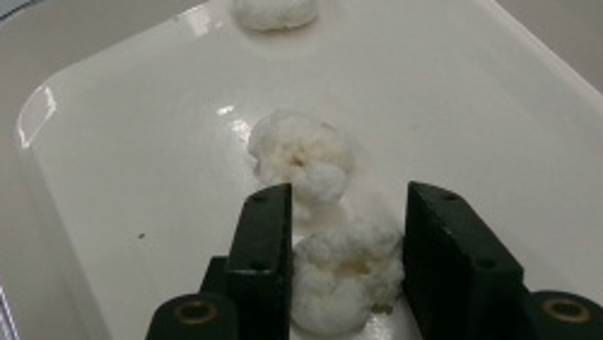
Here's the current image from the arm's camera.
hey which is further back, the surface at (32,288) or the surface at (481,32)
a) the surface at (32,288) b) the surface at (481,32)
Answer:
b
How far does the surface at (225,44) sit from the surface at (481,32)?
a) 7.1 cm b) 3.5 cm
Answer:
a
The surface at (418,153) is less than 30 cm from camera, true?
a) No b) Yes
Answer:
b
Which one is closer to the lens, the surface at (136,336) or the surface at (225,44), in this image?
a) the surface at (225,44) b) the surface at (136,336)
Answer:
b
